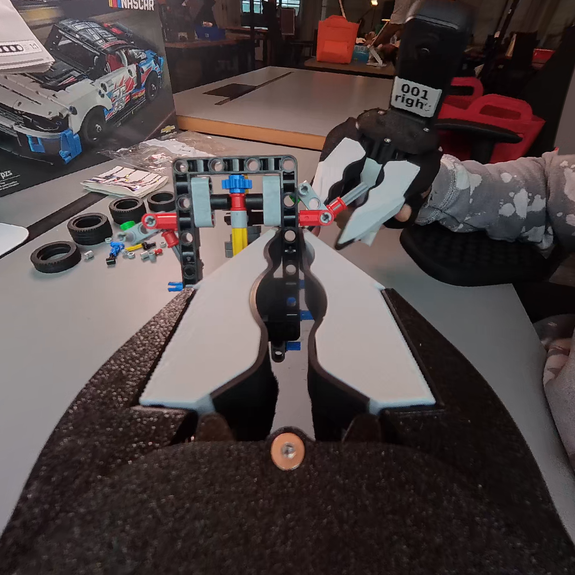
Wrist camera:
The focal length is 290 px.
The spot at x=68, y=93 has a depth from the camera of 45 cm.
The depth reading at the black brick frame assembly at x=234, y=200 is 13 cm.
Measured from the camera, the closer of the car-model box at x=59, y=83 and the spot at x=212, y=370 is the spot at x=212, y=370.
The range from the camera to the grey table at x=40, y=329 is 28 cm.
